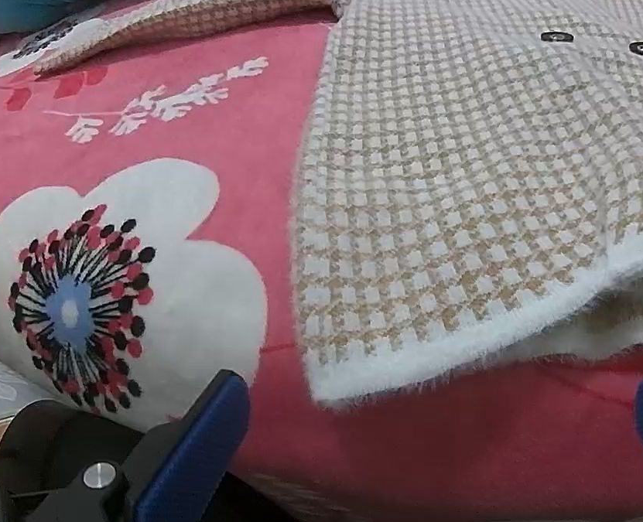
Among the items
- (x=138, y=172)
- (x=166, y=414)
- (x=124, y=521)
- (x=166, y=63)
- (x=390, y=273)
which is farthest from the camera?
(x=166, y=63)

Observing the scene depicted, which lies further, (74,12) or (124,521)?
(74,12)

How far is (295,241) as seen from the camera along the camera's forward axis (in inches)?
9.20

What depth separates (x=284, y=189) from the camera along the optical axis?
0.904 ft

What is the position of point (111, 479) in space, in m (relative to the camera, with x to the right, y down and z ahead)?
(-0.041, 0.039, 0.076)

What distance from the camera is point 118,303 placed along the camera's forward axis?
254mm

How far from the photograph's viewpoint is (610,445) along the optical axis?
175mm

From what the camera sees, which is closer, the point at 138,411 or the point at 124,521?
the point at 124,521

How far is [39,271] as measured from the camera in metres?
0.28

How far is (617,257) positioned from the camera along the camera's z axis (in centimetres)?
16.8

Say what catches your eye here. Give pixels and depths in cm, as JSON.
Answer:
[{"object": "pink flowered bed", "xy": [143, 160], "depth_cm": 32.1}]

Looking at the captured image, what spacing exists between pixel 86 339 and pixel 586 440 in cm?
27.3

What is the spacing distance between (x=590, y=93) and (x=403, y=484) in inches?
9.77

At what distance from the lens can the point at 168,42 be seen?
18.20 inches

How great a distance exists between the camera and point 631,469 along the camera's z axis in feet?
0.57

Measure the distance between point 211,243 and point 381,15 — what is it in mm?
259

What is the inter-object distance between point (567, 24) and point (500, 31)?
0.06 metres

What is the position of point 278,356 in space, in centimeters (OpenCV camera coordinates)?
(-2.1, 4.4, 22.2)
